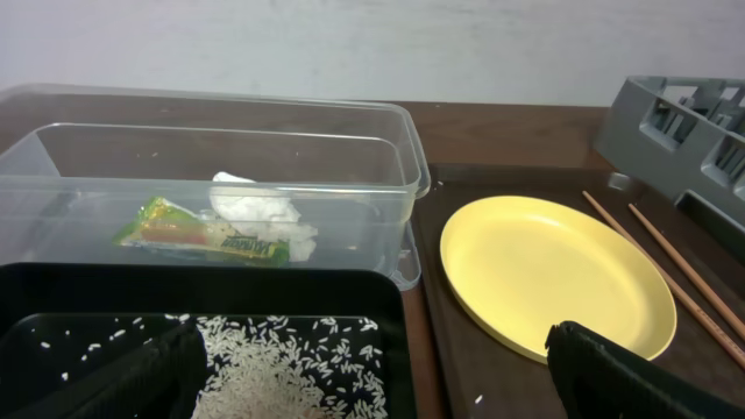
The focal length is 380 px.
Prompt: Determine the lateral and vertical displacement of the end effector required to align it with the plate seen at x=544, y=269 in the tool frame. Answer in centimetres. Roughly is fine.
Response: 15 centimetres right, 12 centimetres down

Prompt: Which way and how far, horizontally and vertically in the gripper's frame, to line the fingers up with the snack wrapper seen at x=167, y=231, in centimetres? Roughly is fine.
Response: 14 centimetres left, 5 centimetres down

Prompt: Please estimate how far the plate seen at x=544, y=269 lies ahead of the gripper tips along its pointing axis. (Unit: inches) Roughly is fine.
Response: 8 inches

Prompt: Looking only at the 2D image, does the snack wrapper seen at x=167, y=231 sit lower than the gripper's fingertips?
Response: no

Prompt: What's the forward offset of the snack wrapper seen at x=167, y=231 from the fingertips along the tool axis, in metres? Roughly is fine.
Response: 0.15 metres

